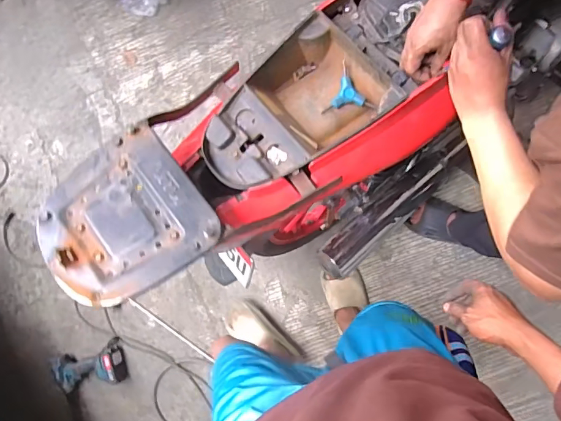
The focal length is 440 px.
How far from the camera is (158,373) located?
1.48 meters

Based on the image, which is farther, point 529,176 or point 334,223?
point 334,223

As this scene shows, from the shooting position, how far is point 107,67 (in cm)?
155.7

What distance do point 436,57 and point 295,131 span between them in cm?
25.5

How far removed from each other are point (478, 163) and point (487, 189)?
3.9 centimetres

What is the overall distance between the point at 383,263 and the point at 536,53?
0.70 metres

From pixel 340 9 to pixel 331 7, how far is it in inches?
1.05

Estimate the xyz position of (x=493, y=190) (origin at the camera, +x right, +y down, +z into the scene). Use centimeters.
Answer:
(28.0, -2.6, 57.7)

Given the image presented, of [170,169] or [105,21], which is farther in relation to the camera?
[105,21]

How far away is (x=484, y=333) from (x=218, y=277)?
0.69 m

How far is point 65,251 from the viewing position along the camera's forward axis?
617 millimetres

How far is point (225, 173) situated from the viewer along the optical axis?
0.72 meters

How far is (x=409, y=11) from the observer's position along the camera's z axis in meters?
0.77

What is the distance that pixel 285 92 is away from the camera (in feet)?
2.66

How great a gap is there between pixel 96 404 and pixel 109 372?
0.615 feet

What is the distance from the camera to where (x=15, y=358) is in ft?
5.07

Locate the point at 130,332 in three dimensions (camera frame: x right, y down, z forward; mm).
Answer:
(-522, 424, 1508)

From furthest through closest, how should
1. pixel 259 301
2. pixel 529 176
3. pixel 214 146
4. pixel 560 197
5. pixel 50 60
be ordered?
1. pixel 50 60
2. pixel 259 301
3. pixel 214 146
4. pixel 529 176
5. pixel 560 197

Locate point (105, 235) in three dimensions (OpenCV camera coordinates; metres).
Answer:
(-0.254, 0.036, 0.639)

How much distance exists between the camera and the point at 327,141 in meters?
0.77

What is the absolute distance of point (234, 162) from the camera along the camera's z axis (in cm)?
72.3

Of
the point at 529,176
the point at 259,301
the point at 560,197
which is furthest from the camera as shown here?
the point at 259,301

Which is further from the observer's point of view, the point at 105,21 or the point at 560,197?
the point at 105,21
